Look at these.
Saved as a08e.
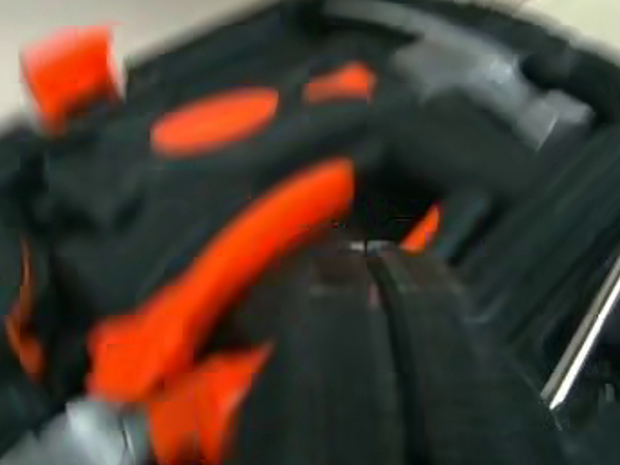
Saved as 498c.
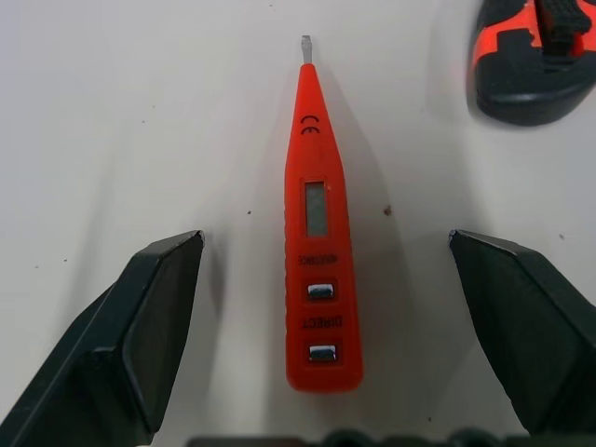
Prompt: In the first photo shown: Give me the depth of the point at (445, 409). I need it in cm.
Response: 6.2 cm

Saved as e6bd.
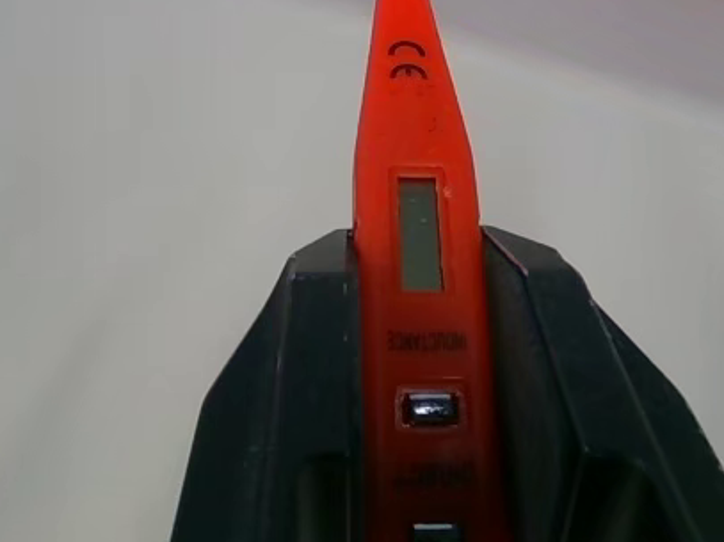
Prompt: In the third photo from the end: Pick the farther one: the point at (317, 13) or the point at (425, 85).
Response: the point at (317, 13)

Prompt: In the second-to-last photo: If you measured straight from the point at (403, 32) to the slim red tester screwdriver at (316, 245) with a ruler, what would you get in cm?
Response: 8.6 cm

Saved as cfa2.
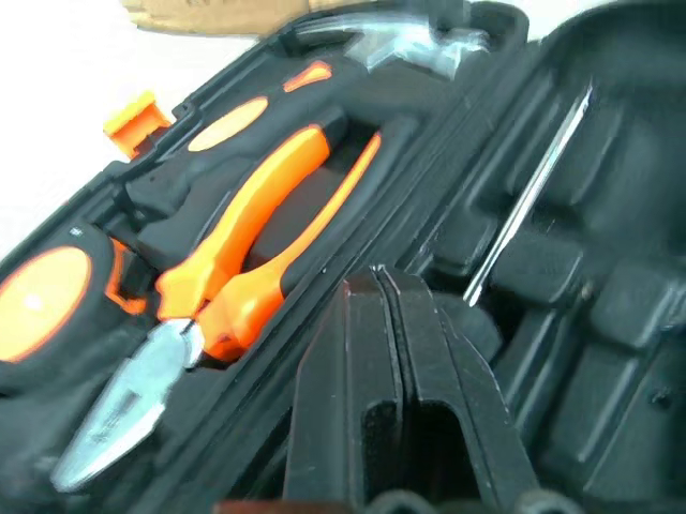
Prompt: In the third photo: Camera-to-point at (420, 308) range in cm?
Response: 7.8 cm

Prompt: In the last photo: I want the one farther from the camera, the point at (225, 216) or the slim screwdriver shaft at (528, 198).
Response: the point at (225, 216)

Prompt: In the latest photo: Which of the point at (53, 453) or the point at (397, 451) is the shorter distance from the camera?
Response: the point at (397, 451)

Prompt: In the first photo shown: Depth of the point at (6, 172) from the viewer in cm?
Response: 17.6 cm

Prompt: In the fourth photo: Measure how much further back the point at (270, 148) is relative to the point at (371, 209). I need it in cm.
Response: 4.6 cm

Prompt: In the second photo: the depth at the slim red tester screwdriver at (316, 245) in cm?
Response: 8.6 cm

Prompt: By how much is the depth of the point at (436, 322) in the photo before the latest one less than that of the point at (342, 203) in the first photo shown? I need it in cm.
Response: 9.1 cm

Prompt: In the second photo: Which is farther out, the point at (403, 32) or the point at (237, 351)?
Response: the point at (403, 32)

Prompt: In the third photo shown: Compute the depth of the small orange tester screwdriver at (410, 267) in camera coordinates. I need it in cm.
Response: 8.1 cm

